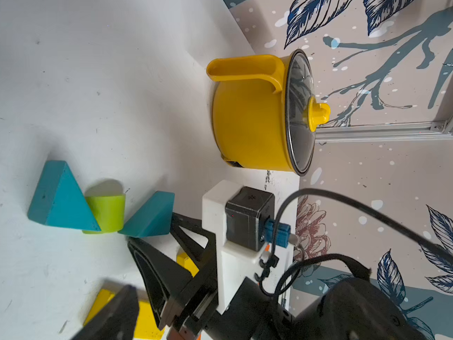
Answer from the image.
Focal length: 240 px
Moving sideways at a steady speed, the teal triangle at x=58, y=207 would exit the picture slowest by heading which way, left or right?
right
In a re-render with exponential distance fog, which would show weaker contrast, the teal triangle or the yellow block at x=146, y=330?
the yellow block
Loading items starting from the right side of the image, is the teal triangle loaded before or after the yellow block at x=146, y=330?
after
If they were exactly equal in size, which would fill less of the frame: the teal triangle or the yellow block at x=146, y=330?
the yellow block
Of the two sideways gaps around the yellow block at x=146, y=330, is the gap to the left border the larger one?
no
